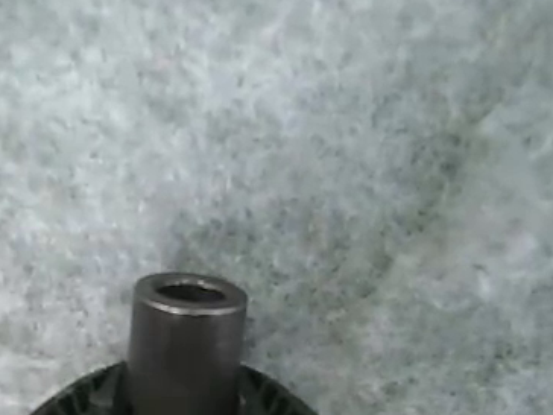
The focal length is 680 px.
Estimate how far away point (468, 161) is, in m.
0.123
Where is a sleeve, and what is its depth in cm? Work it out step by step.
Pixel: (187, 344)
Opposite edges: (127, 384), (237, 394)
Size in the image = √((237 − 127)² + (394 − 384)²) = 110 px
True size ≈ 1.8 cm
Distance = focal length × true size ÷ size in the image = 680 × 1.8 ÷ 110 = 11.1 cm
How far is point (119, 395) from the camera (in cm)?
11.4
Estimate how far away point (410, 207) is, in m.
0.124
